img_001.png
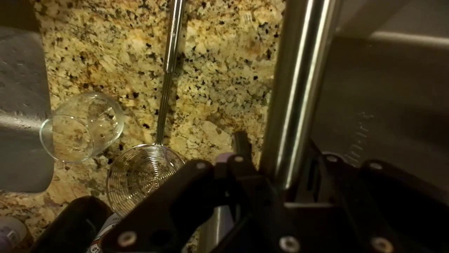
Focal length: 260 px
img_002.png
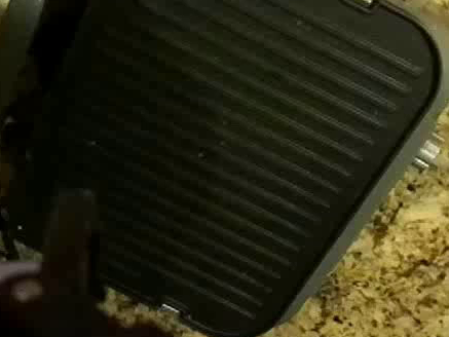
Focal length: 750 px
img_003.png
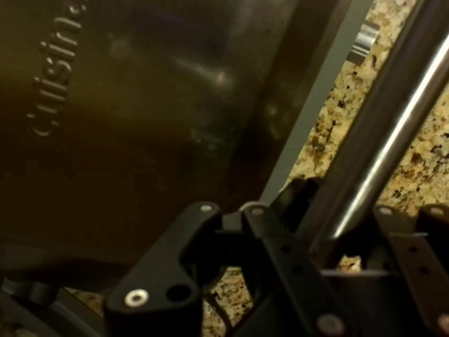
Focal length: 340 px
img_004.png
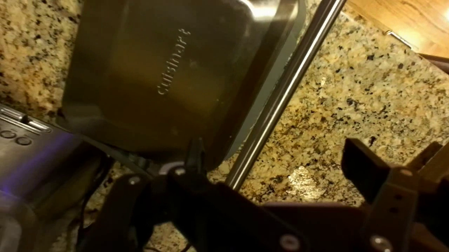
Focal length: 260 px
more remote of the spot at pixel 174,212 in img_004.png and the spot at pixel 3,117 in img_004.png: The spot at pixel 3,117 in img_004.png.
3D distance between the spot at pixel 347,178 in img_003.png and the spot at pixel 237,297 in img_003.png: 30.7 cm.
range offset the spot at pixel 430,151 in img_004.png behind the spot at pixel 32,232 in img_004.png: 16.8 cm.
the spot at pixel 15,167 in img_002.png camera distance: 56.1 cm.
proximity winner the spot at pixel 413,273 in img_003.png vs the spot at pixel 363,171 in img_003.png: The spot at pixel 413,273 in img_003.png.
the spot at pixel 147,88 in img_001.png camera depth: 40.9 cm.
